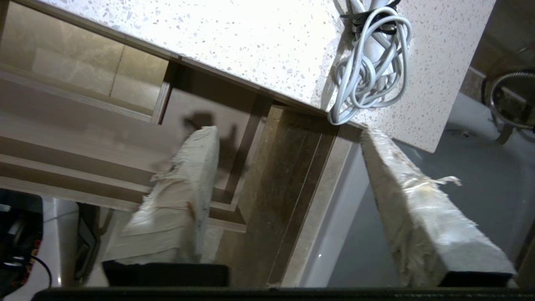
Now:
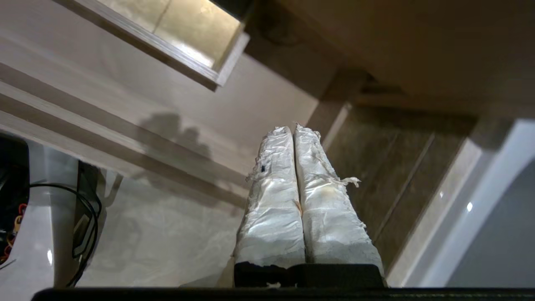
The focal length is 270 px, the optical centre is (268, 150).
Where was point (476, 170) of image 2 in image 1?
[348, 159]
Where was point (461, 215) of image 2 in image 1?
[341, 194]
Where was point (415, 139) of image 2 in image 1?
[312, 139]
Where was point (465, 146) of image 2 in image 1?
[335, 142]
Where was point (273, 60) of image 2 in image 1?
[203, 91]
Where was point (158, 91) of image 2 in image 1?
[116, 131]
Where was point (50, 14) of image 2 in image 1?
[25, 91]
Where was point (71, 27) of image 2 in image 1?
[42, 97]
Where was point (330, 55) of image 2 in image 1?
hidden
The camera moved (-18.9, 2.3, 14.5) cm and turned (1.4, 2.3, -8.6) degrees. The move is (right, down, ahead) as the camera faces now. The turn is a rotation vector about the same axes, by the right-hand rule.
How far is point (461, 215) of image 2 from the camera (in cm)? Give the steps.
Same point in image 1: (341, 194)
Lens distortion: small
With the camera's turn undone = (341, 194) rotated by (-1.4, -2.3, 8.6) degrees = (322, 210)
Shift in x = 322 − 461 = -139 px
Pixels from centre = 322 − 268 = 54 px
Depth = (focal length × move right − pixels from centre × move ahead) / shift = (270 × (-18.9) − 54 × 14.5) / (-139) = (-5103 − 783) / (-139) = -5886 / (-139) = 42.3 cm
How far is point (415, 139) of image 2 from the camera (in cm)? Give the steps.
Same point in image 1: (312, 139)
Lens distortion: small
With the camera's turn undone = (312, 139) rotated by (-1.4, -2.3, 8.6) degrees = (302, 151)
Shift in x = 302 − 415 = -113 px
Pixels from centre = 302 − 268 = 34 px
Depth = (focal length × move right − pixels from centre × move ahead) / shift = (270 × (-18.9) − 34 × 14.5) / (-113) = (-5103 − 493) / (-113) = -5596 / (-113) = 49.5 cm
